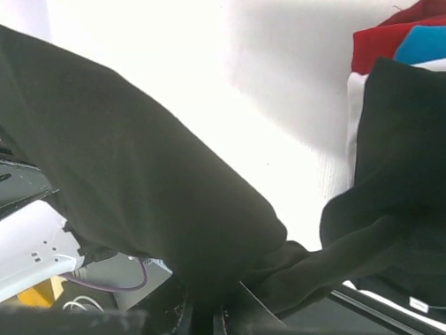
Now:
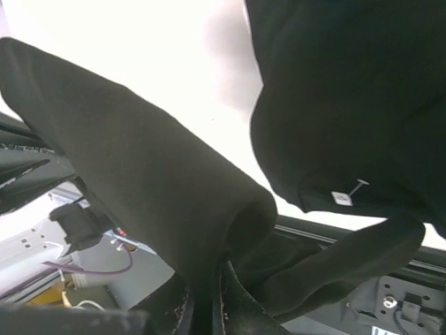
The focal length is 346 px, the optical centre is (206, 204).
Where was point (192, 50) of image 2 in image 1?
[267, 91]
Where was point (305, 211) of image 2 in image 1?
[357, 287]
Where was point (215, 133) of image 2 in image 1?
[271, 178]
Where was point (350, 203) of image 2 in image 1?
[426, 311]
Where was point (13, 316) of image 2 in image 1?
on the gripper
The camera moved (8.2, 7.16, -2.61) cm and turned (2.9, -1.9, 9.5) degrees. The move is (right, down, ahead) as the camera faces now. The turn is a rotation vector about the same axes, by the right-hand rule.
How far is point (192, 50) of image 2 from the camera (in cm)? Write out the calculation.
In image 1: (267, 91)
Lens distortion: small
With the camera's turn undone = (267, 91) rotated by (-2.9, 1.9, -9.5) degrees = (260, 100)
Shift in x = 260 - 192 = 68 px
Pixels from centre = 260 - 206 = 54 px
Depth = (focal length * move right - pixels from centre * move ahead) / shift = (346 * 8.2 - 54 * (-2.61)) / 68 = (2837.2 - (-140.94)) / 68 = 2978.14 / 68 = 43.8 cm
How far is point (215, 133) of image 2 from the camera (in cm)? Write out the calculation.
In image 1: (271, 178)
Lens distortion: small
With the camera's turn undone = (271, 178) rotated by (-2.9, 1.9, -9.5) degrees = (279, 184)
Shift in x = 279 - 215 = 64 px
Pixels from centre = 279 - 206 = 73 px
Depth = (focal length * move right - pixels from centre * move ahead) / shift = (346 * 8.2 - 73 * (-2.61)) / 64 = (2837.2 - (-190.53)) / 64 = 3027.73 / 64 = 47.3 cm
